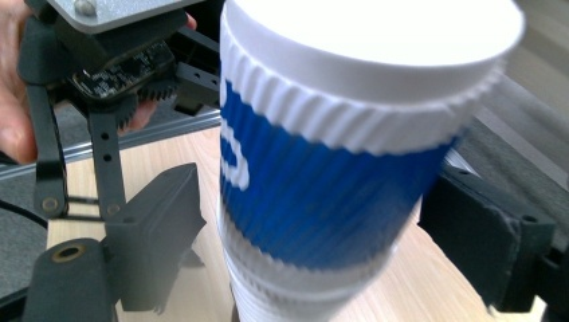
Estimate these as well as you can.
As far as I can tell, point column 153, row 209 is 0.066m from the camera.
Ranking point column 252, row 78 and point column 549, row 86 by depth, the farther comes out as point column 549, row 86.
The depth at point column 427, row 259 is 0.411m.
Seen from the camera, point column 47, row 136 lies at a depth of 0.119m.
Point column 520, row 145 sits 1.456m from the camera.
Along the camera's viewing axis, point column 210, row 98 is 0.172m out.
